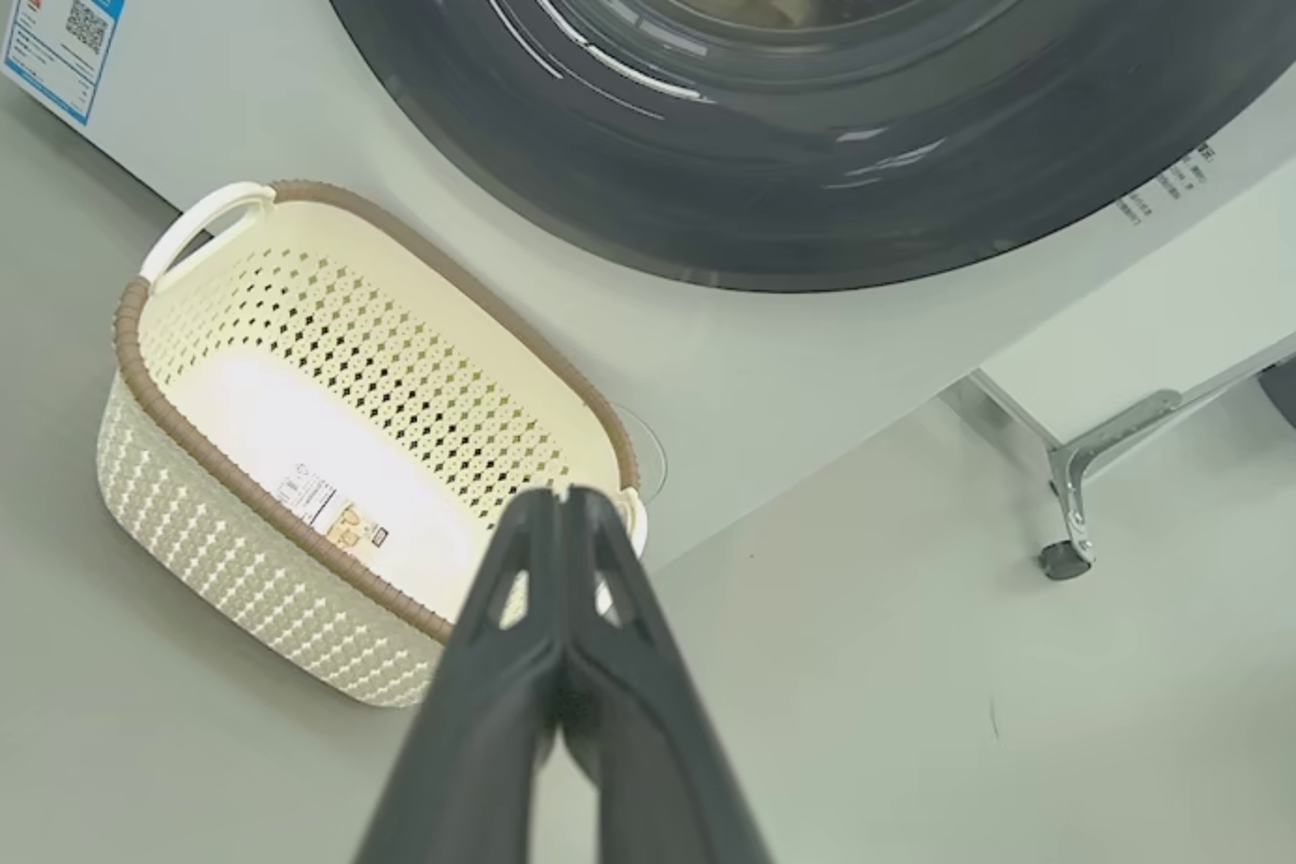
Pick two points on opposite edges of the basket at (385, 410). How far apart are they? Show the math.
Actual size: about 24.1 cm
Endpoints: (223, 611), (485, 289)
Size in the image = sqrt((485 - 223)^2 + (611 - 289)^2) = 415 px
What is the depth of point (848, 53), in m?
0.451
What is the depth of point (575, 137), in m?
0.456
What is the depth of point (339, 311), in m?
0.591
